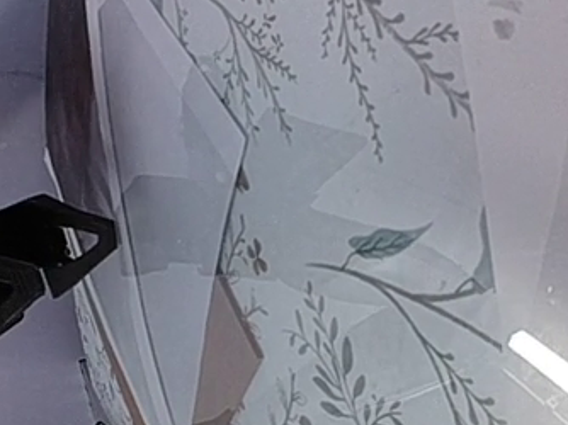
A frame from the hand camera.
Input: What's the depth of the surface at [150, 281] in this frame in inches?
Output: 11.9 inches.
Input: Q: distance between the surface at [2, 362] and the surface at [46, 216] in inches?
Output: 16.8 inches.
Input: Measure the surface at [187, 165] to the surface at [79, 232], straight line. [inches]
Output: 7.4 inches.
